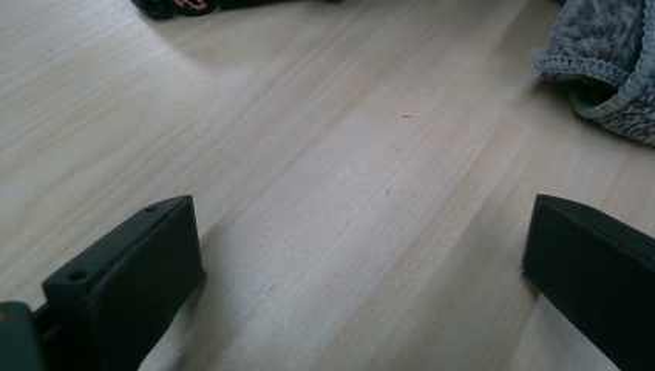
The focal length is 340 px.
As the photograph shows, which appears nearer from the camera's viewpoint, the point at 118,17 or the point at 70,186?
the point at 70,186

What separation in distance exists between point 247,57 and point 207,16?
0.107 ft

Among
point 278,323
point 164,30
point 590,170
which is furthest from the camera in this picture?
point 164,30

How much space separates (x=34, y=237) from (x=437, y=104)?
14.2cm

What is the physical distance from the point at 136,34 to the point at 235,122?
0.066 m

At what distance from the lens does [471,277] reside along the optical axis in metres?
0.098

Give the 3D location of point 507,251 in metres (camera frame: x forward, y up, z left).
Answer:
(0.102, -0.020, -0.055)

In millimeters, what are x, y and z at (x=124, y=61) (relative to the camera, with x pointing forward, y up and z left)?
(135, 51, 83)

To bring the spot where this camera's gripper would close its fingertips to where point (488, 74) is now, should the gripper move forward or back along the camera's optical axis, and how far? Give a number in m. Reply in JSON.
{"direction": "forward", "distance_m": 0.020}

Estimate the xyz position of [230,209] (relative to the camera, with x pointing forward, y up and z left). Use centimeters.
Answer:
(10.7, -0.8, 3.1)

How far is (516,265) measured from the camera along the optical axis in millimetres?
100

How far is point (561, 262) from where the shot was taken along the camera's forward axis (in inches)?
3.06

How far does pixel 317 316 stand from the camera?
0.093 metres

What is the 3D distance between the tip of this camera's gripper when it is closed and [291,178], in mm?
24

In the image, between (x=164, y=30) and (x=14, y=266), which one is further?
(x=164, y=30)

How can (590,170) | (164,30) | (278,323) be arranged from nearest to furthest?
(278,323) < (590,170) < (164,30)

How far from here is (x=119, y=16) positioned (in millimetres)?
147

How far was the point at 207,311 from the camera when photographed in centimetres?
9.4

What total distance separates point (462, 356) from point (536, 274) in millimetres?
29

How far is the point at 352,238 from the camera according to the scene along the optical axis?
103 millimetres

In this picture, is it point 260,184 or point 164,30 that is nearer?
point 260,184

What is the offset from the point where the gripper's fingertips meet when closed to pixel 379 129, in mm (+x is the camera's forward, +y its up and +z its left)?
(8, 28, -9)

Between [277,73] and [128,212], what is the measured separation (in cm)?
7.3

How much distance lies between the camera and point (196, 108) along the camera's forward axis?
12.5 centimetres

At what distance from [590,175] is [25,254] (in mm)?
183

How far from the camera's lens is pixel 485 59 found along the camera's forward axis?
138 millimetres

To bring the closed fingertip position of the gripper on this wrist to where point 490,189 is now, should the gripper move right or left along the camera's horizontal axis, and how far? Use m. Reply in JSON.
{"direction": "right", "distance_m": 0.045}
